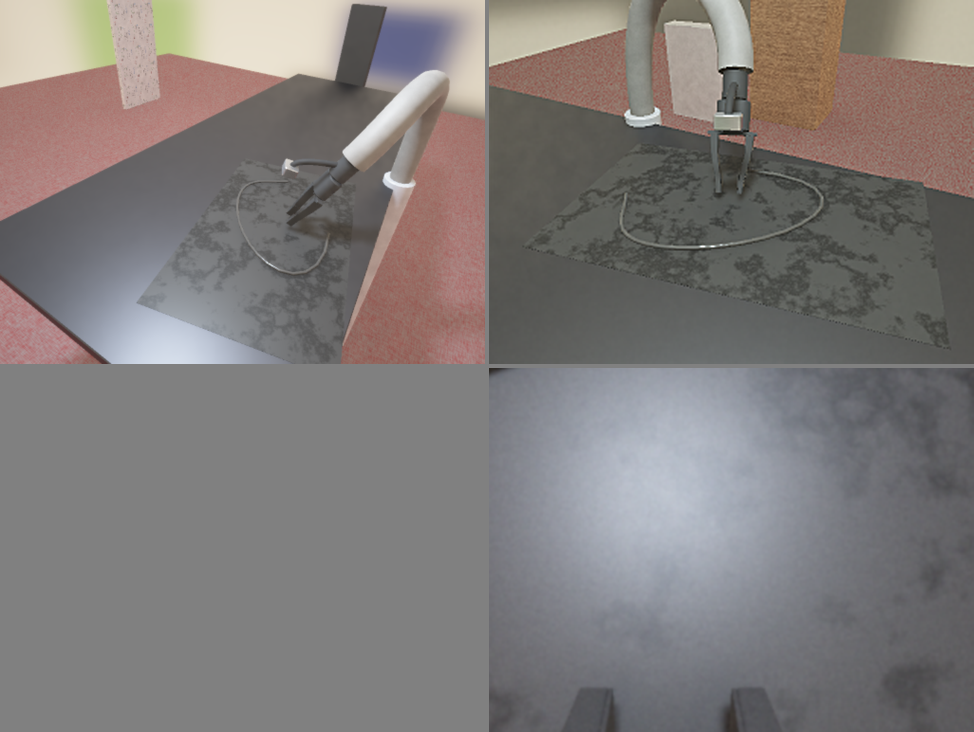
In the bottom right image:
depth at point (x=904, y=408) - 16.4 cm
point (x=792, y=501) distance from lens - 15.3 cm
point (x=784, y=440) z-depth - 15.6 cm
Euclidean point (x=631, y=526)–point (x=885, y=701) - 8.8 cm
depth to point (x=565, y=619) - 13.7 cm
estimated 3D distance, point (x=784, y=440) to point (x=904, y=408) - 4.2 cm
